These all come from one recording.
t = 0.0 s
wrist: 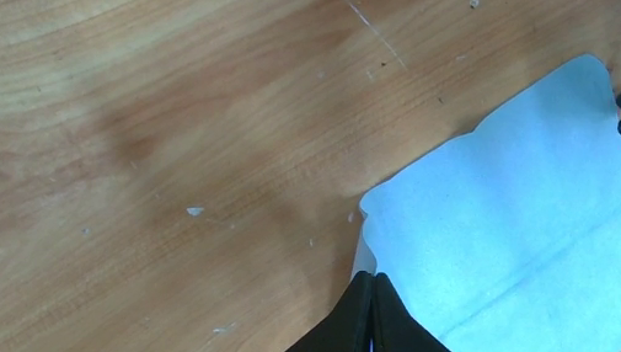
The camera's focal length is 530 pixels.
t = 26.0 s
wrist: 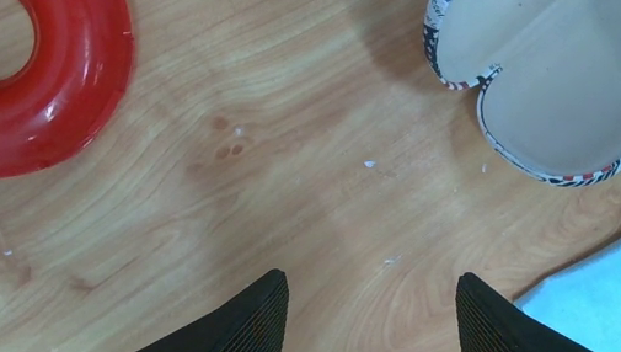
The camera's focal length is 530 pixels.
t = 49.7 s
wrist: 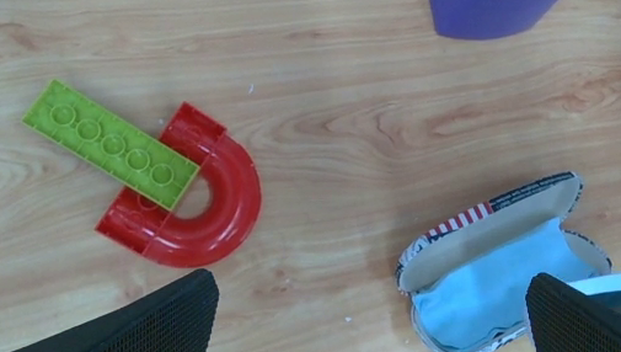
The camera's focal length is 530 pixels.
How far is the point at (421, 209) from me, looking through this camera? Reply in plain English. The camera is separated from the point at (421, 209) by 15.5 inches.
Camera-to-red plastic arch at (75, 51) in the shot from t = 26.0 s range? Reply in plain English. The camera is separated from the red plastic arch at (75, 51) in the shot from t = 26.0 s by 7.2 inches.
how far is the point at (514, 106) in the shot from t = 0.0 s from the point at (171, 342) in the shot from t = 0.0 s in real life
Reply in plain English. From the point at (171, 342) in the shot from t = 0.0 s to the point at (514, 106) in the shot from t = 0.0 s it is 5.3 inches.
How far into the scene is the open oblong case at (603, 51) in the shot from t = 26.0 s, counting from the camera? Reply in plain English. The distance between the lens and the open oblong case at (603, 51) in the shot from t = 26.0 s is 8.2 inches.
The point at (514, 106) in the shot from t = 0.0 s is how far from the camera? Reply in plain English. The scene depth at the point at (514, 106) in the shot from t = 0.0 s is 6.9 inches.
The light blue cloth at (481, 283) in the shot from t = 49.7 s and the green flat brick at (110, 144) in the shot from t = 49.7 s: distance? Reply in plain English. distance from the light blue cloth at (481, 283) in the shot from t = 49.7 s to the green flat brick at (110, 144) in the shot from t = 49.7 s is roughly 10.5 inches
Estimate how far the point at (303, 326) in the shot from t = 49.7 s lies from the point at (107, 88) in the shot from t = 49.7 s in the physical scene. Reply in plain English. The straight-line distance between the point at (107, 88) in the shot from t = 49.7 s and the point at (303, 326) in the shot from t = 49.7 s is 8.0 inches.
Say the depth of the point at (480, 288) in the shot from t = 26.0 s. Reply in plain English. From where the picture was taken, the point at (480, 288) in the shot from t = 26.0 s is about 4.8 inches away.
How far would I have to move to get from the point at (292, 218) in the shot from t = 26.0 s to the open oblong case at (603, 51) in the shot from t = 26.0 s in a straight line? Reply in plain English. The vector from the point at (292, 218) in the shot from t = 26.0 s to the open oblong case at (603, 51) in the shot from t = 26.0 s has a length of 5.6 inches.
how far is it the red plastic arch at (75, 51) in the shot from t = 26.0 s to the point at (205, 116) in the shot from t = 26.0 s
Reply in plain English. The distance from the red plastic arch at (75, 51) in the shot from t = 26.0 s to the point at (205, 116) in the shot from t = 26.0 s is 1.8 inches.
